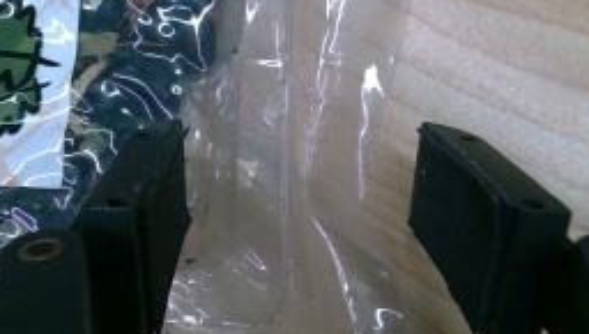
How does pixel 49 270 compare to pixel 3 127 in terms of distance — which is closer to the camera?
pixel 49 270

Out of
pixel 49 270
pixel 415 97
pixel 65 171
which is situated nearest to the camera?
pixel 49 270

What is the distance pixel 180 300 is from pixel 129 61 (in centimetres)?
5.2

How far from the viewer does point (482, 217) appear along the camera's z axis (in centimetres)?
7.6

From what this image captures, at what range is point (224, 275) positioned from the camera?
0.111m

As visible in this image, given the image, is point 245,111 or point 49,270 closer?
point 49,270

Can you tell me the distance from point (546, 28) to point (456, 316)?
67 mm

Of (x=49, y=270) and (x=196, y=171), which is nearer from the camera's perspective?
(x=49, y=270)

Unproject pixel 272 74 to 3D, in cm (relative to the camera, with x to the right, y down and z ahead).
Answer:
(-0.5, -2.2, 12.0)

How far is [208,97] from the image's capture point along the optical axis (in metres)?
0.100

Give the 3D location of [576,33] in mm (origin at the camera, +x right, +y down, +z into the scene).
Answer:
(63, -30, 115)

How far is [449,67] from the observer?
11.7 centimetres

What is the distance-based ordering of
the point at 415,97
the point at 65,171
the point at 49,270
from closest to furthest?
the point at 49,270 → the point at 65,171 → the point at 415,97

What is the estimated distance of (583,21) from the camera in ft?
0.377

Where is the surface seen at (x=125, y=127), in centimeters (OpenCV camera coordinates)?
(-3.4, -0.8, 9.7)

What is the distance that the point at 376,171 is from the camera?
115mm

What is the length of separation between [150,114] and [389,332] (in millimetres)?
68

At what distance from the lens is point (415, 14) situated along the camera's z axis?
0.391 feet

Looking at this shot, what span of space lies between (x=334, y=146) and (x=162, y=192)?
0.049m

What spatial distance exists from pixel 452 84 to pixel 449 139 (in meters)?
0.033

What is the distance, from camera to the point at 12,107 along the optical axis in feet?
0.364

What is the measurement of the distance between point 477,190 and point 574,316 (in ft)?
0.066

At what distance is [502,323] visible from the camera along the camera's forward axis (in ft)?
0.253
